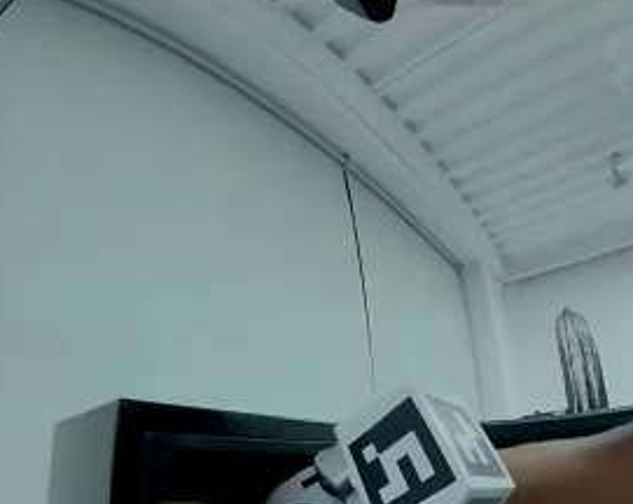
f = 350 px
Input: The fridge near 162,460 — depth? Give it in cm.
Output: 18.6 centimeters.
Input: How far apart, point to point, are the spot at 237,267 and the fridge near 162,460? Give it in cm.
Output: 94.8 centimeters.
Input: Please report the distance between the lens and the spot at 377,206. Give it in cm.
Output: 224.4 centimeters.
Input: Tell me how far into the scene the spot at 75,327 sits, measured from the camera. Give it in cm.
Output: 64.3 centimeters.
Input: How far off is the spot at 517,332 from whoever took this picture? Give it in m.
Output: 3.424 meters.
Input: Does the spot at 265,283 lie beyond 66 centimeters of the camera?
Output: Yes.
